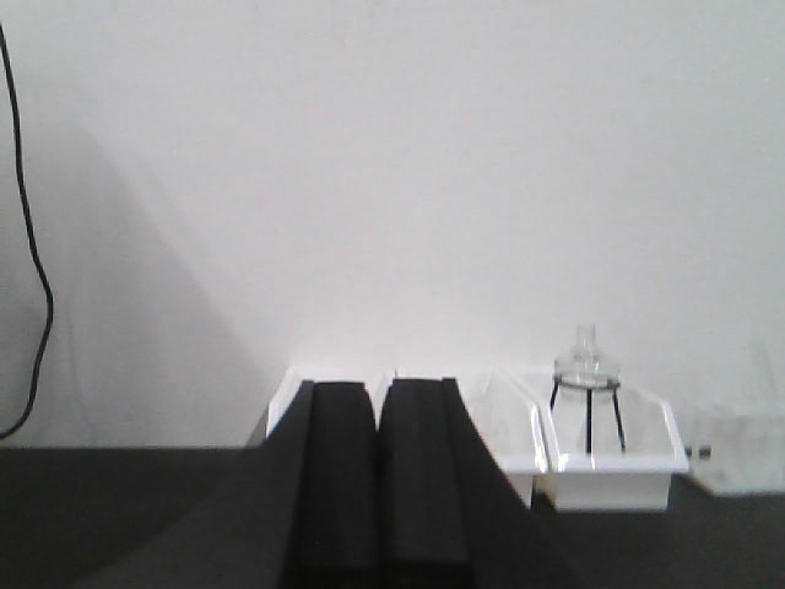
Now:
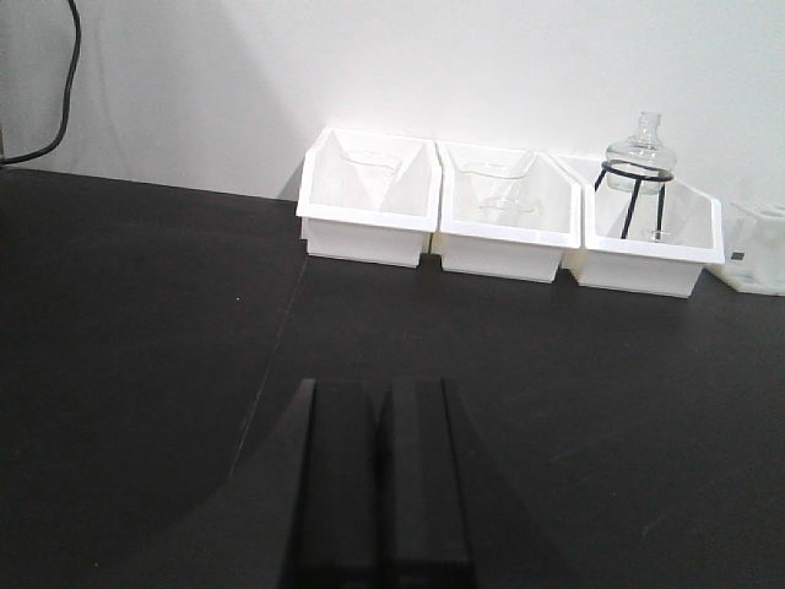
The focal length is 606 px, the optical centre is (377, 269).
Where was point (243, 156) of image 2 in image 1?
[209, 408]
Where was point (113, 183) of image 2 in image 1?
[77, 452]
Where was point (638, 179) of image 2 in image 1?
[589, 391]
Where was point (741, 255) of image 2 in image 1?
[708, 453]
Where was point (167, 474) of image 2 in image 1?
out of view
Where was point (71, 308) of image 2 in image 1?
out of view
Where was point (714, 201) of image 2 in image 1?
[664, 406]
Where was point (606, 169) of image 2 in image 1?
[558, 383]
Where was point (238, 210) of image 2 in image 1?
[205, 466]
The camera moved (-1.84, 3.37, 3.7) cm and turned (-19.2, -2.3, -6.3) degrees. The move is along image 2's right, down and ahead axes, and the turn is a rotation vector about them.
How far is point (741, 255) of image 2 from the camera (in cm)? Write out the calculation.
In image 1: (708, 453)
Lens distortion: small
Without the rotation = (708, 453) rotated by (19.2, 2.3, 6.3) degrees = (711, 282)
Disparity in x = 711 - 741 = -30 px
Pixels from centre = 711 - 377 = 334 px
Depth = (focal length × move right - pixels from centre × move ahead) / disparity = (606 × (-1.84) - 334 × 3.7) / (-30) = (-1115.04 - 1235.8) / (-30) = -2350.84 / (-30) = 78.4 cm
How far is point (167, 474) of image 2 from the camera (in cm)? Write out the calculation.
In image 1: out of view, so can't triangulate
Depth by eye ≈ 35.5 cm
